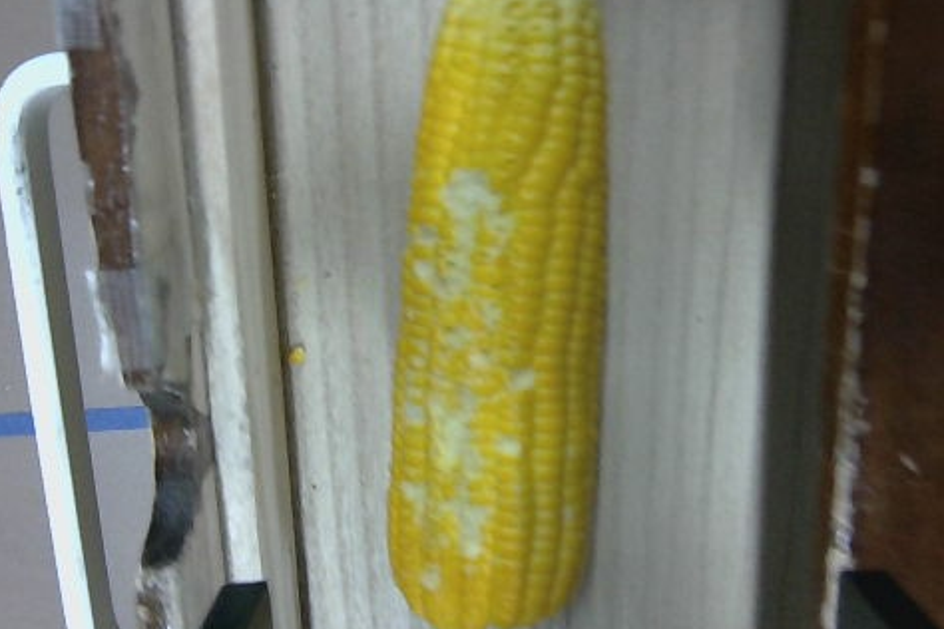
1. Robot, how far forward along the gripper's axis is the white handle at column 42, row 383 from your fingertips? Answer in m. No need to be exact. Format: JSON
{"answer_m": 0.07}
